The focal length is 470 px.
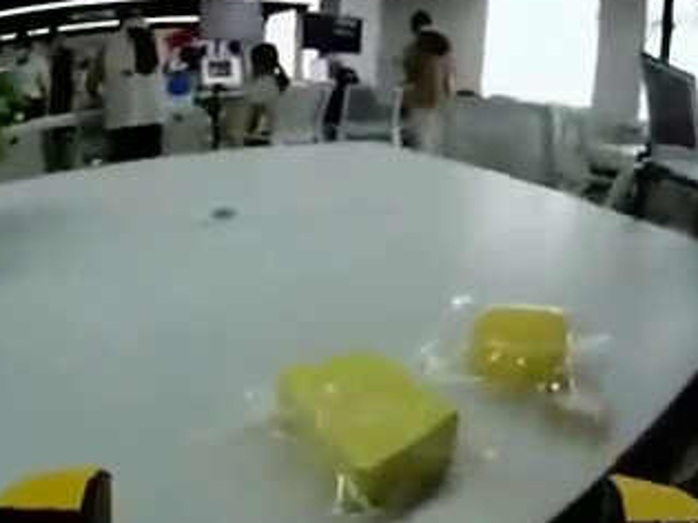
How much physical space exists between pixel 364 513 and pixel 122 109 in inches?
107.45

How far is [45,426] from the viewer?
0.249 metres

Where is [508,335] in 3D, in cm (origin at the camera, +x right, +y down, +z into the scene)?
(11.4, 5.3, 31.9)

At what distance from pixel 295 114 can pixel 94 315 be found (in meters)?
2.757

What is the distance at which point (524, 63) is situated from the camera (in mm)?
4803

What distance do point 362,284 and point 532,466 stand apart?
267 mm

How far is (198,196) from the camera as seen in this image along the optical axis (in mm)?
771

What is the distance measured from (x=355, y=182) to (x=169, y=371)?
2.058ft

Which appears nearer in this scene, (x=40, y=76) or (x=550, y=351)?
(x=550, y=351)

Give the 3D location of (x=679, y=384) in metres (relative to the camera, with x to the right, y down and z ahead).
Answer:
(0.275, 0.103, 0.312)

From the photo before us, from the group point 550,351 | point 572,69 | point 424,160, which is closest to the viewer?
point 550,351

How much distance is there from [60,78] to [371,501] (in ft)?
14.544

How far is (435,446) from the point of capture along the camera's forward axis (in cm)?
23.3

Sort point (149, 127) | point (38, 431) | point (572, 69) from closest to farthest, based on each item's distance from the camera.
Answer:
point (38, 431)
point (149, 127)
point (572, 69)

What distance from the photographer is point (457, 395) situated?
0.313m

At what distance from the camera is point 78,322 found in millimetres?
373

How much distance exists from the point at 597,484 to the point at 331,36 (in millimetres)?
3951

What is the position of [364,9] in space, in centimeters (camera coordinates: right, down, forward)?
(20.8, -355.1, 595.4)

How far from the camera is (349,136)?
11.063 feet

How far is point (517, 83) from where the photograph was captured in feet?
16.188

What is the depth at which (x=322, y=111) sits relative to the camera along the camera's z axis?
317.4cm

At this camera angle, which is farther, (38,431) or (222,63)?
(222,63)

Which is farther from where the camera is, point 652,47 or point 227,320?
point 652,47
